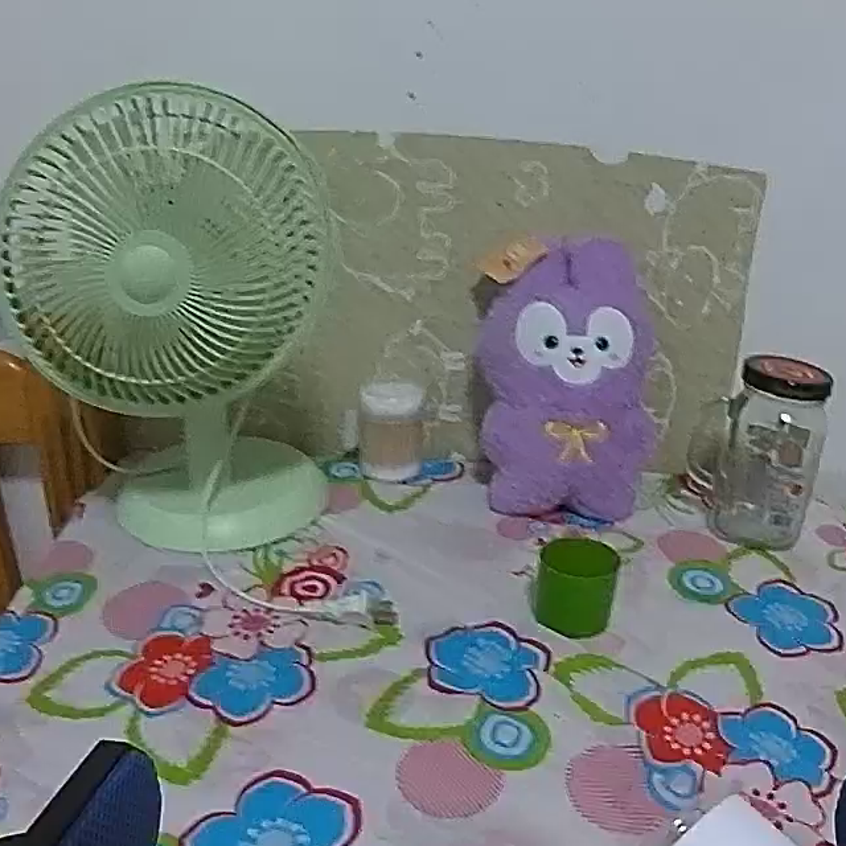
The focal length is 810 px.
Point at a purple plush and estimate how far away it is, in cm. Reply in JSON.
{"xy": [569, 337], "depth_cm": 61.6}
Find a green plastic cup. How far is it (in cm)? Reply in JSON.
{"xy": [576, 571], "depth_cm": 53.3}
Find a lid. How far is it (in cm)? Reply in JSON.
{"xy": [775, 374], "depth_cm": 57.6}
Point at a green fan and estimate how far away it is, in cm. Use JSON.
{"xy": [157, 230], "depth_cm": 42.2}
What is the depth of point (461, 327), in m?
0.686
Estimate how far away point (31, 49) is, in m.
0.530
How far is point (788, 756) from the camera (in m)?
0.417
